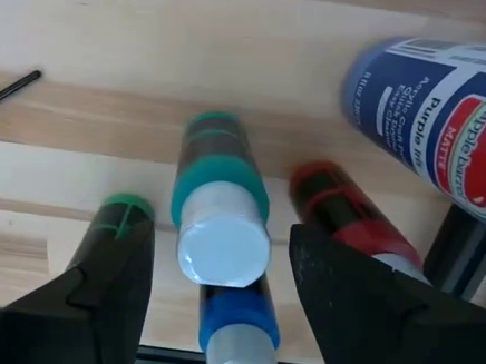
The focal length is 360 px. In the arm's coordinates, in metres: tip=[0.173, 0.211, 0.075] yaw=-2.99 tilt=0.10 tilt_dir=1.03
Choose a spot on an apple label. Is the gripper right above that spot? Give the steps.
Apple label: pixel (457, 118)
Where the gripper would land: (226, 236)
Offset right in the picture ~ 0.063 m
Offset up in the picture ~ 0.036 m
Picture right, in the arm's axes = (cos(yaw), sin(yaw)) = (cos(-2.99), sin(-2.99)) = (-0.989, -0.151)
Picture up, in the arm's axes = (-sin(yaw), cos(yaw)) = (0.151, -0.989)
Move = offset right * picture right + offset up * picture up = 0.063 * (-0.989, -0.151) + 0.036 * (0.151, -0.989) = (-0.057, -0.045) m
Target = tip + move = (0.173, 0.211) + (-0.057, -0.045) = (0.116, 0.166) m
Length of the move = sqrt((-0.057)**2 + (-0.045)**2) = 0.073 m
Lined up (within 0.02 m)? 0.073 >= 0.02, so no
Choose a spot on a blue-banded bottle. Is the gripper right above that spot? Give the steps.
Blue-banded bottle: pixel (240, 318)
Where the gripper would land: (226, 236)
Offset right in the picture ~ 0.009 m
Offset up in the picture ~ -0.050 m
Picture right, in the arm's axes = (cos(yaw), sin(yaw)) = (cos(-2.99), sin(-2.99)) = (-0.989, -0.151)
Picture up, in the arm's axes = (-sin(yaw), cos(yaw)) = (0.151, -0.989)
Move = offset right * picture right + offset up * picture up = 0.009 * (-0.989, -0.151) + (-0.050) * (0.151, -0.989) = (-0.016, 0.048) m
Target = tip + move = (0.173, 0.211) + (-0.016, 0.048) = (0.157, 0.259) m
Length of the move = sqrt((-0.016)**2 + 0.048**2) = 0.051 m
Lined up (within 0.02 m)? 0.051 >= 0.02, so no
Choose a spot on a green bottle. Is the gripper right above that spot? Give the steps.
Green bottle: pixel (125, 209)
Where the gripper would land: (226, 236)
Offset right in the picture ~ -0.050 m
Offset up in the picture ~ -0.034 m, ignoring height (the point only appears above the landing spot because of the viewpoint)
Picture right, in the arm's axes = (cos(yaw), sin(yaw)) = (cos(-2.99), sin(-2.99)) = (-0.989, -0.151)
Picture up, in the arm's axes = (-sin(yaw), cos(yaw)) = (0.151, -0.989)
Move = offset right * picture right + offset up * picture up = -0.050 * (-0.989, -0.151) + (-0.034) * (0.151, -0.989) = (0.044, 0.041) m
Target = tip + move = (0.173, 0.211) + (0.044, 0.041) = (0.217, 0.252) m
Length of the move = sqrt(0.044**2 + 0.041**2) = 0.060 m
Lined up (within 0.02 m)? 0.060 >= 0.02, so no
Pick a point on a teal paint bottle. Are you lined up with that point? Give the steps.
Teal paint bottle: pixel (216, 200)
Where the gripper would land: (226, 236)
Offset right in the picture ~ -0.003 m
Offset up in the picture ~ 0.013 m
Picture right, in the arm's axes = (cos(yaw), sin(yaw)) = (cos(-2.99), sin(-2.99)) = (-0.989, -0.151)
Picture up, in the arm's axes = (-sin(yaw), cos(yaw)) = (0.151, -0.989)
Move = offset right * picture right + offset up * picture up = -0.003 * (-0.989, -0.151) + 0.013 * (0.151, -0.989) = (0.005, -0.012) m
Target = tip + move = (0.173, 0.211) + (0.005, -0.012) = (0.178, 0.199) m
Length of the move = sqrt(0.005**2 + (-0.012)**2) = 0.013 m
Lined up (within 0.02 m)? 0.013 < 0.02, so yes
